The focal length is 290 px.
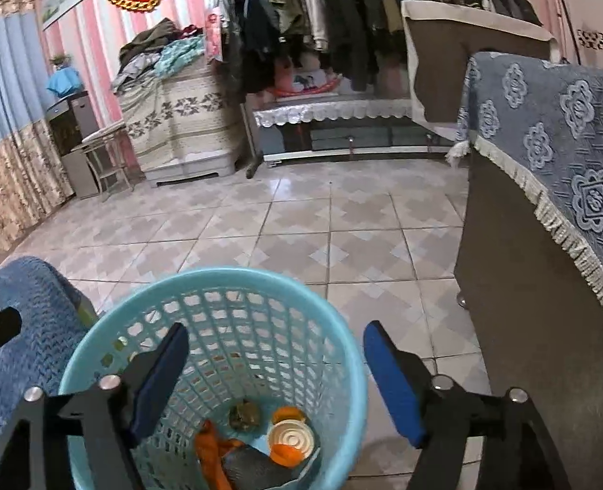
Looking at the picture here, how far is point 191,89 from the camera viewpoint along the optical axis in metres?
1.537

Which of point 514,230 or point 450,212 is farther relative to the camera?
point 450,212

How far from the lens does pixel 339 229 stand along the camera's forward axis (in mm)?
1213

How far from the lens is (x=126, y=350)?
239 millimetres

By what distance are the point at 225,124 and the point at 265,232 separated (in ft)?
3.094

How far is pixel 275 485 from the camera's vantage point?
0.802 ft

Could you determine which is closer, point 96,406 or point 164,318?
point 96,406

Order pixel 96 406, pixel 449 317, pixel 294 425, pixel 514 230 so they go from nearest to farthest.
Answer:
pixel 96 406 → pixel 294 425 → pixel 514 230 → pixel 449 317

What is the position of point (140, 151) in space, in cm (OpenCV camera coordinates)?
(-116.3, -68.9, 179.4)

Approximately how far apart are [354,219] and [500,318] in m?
0.818

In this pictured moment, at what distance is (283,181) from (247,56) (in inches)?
31.27

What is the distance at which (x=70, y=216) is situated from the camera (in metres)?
1.941

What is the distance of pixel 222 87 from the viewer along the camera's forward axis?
63.84 inches

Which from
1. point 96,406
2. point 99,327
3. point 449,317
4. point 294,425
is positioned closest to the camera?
point 96,406

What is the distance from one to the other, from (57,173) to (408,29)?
3166 mm

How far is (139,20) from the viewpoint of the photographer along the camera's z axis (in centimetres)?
155.8

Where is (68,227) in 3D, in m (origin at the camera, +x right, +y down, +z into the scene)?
(-1.818, -0.139, 1.728)

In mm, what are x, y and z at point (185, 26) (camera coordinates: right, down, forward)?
(-848, -1702, 1631)

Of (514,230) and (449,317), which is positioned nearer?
(514,230)

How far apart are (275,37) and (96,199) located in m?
2.034

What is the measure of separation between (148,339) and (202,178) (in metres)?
1.870

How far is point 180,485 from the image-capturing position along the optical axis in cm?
23.0

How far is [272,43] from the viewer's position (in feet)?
4.414
